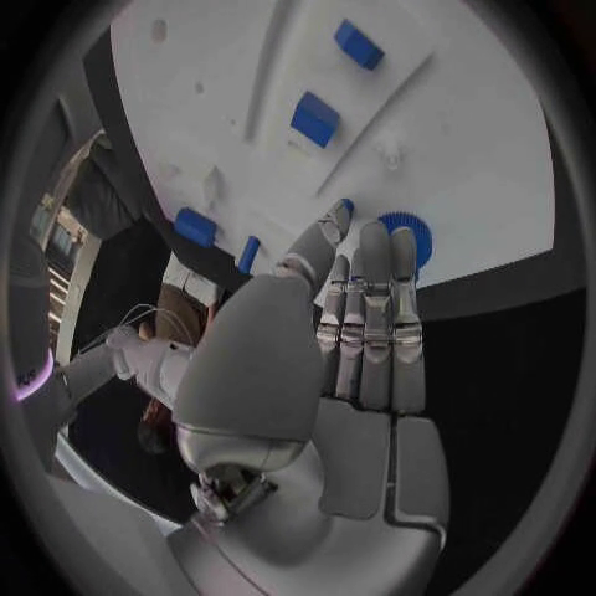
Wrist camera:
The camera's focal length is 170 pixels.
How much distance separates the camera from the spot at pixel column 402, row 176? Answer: 0.089 meters
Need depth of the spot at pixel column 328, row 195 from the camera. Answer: 0.129 meters
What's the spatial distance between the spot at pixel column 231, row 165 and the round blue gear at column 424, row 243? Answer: 0.177 meters
